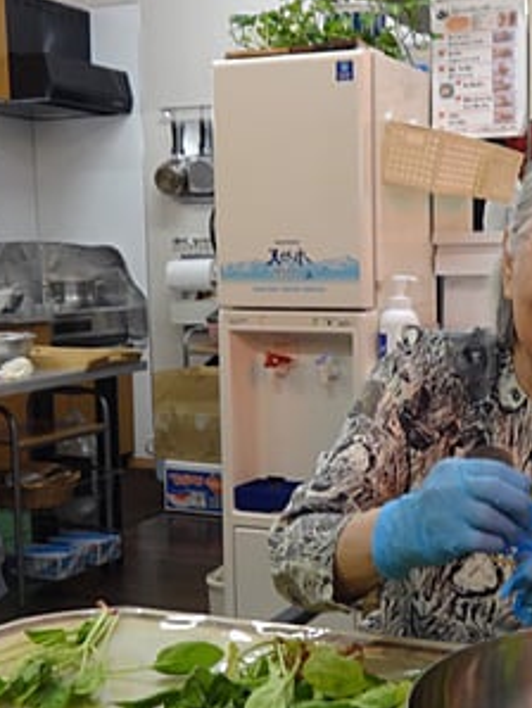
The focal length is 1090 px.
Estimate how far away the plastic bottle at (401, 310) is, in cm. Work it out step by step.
Edge pixels: (393, 277), (393, 349)
Real size ~ 18.0 cm
Size in the image = 349 - 277 = 72 px
Distance = focal length * real size / size in the image = 1090 * 18.0 / 72 = 272.5 cm
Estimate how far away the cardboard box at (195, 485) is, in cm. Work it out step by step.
Edge pixels: (162, 488), (222, 488)
Real size ~ 29.1 cm
Size in the image = 222 - 162 = 60 px
Distance = focal length * real size / size in the image = 1090 * 29.1 / 60 = 528.6 cm
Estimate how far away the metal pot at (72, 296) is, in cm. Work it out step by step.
Edge pixels: (43, 296), (95, 293)
Real size ~ 27.7 cm
Size in the image = sqrt((95 - 43)**2 + (296 - 293)**2) = 52 px
Distance = focal length * real size / size in the image = 1090 * 27.7 / 52 = 580.6 cm
